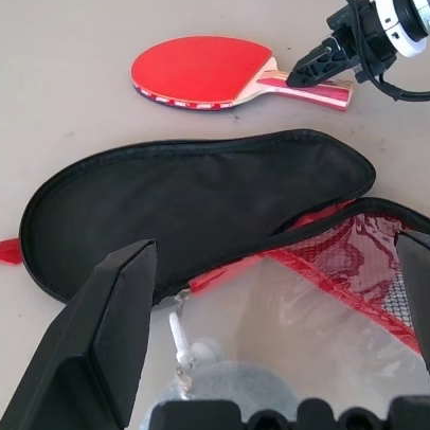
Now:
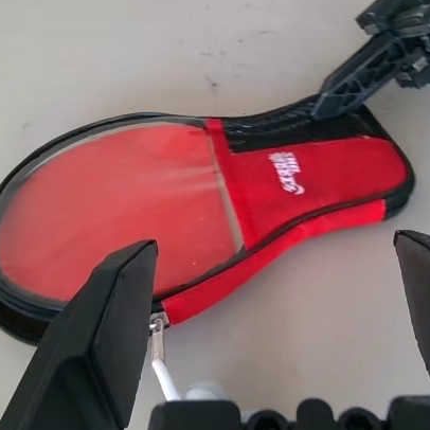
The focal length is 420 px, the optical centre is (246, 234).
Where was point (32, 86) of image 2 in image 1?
[80, 98]
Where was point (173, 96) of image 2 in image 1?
[207, 123]
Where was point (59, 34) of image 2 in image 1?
[109, 57]
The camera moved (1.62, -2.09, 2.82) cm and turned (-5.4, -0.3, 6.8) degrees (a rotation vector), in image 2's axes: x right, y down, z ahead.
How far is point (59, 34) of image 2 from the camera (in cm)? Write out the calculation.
In image 1: (109, 57)
Lens distortion: small
Corrected for the turn = (109, 57) rotated by (5.4, 0.3, -6.8) degrees = (82, 27)
Disparity in x = 82 - 59 = 23 px
Pixels from centre = 82 - 246 = -164 px
Depth = (focal length * move right - pixels from centre * move ahead) / disparity = (420 * 1.62 - (-164) * 2.82) / 23 = (680.4 - (-462.48)) / 23 = 1142.88 / 23 = 49.7 cm
